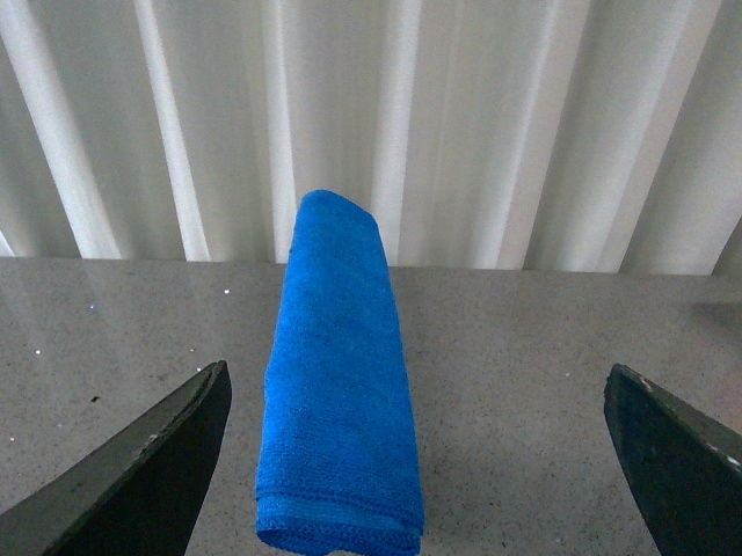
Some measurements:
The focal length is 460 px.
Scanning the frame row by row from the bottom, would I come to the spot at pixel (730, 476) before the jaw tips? yes
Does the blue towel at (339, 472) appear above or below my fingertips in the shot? below
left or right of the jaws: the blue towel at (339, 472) left
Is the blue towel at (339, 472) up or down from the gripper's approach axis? down
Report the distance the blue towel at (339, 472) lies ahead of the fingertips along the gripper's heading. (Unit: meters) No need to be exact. 0.09m
